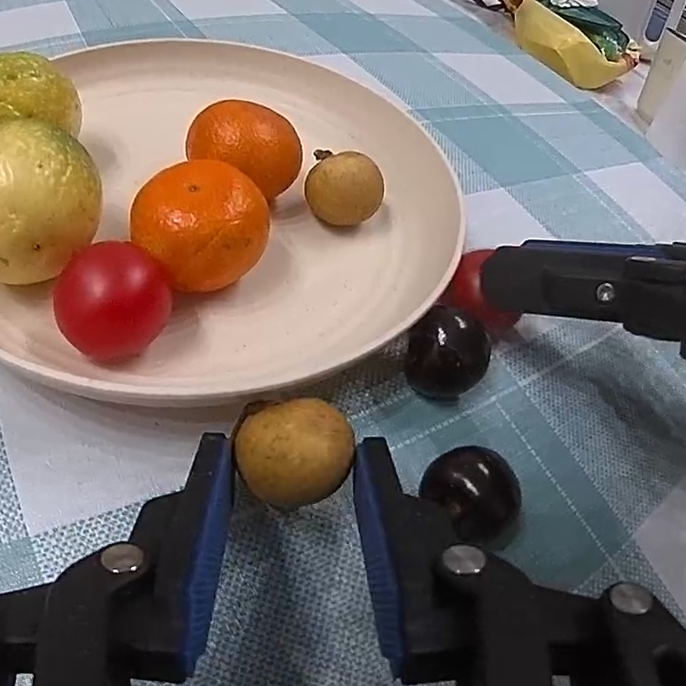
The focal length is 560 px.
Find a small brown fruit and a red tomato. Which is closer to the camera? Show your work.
Small brown fruit: at (346, 181), depth ≈ 20.9 cm
Red tomato: at (114, 297), depth ≈ 15.2 cm
Comparison: 15.2 < 20.9
Closer to the camera: red tomato
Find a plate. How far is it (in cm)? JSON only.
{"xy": [326, 297], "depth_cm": 20.2}
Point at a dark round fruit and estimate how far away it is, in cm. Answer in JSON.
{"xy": [468, 481], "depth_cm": 14.2}
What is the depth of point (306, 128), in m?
0.266
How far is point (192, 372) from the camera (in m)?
0.173
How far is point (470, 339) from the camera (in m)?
0.172
